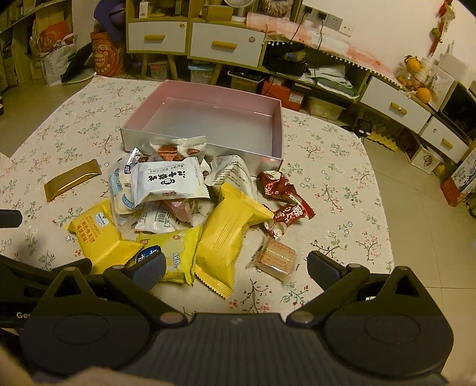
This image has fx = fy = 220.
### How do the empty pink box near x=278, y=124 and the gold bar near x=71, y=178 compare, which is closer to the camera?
The gold bar

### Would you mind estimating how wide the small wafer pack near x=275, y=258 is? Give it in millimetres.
47 millimetres

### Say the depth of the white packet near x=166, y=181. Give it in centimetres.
22.9 centimetres

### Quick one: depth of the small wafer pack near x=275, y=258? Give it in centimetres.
24.6 centimetres

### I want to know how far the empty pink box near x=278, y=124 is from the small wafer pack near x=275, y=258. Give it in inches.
10.2 inches

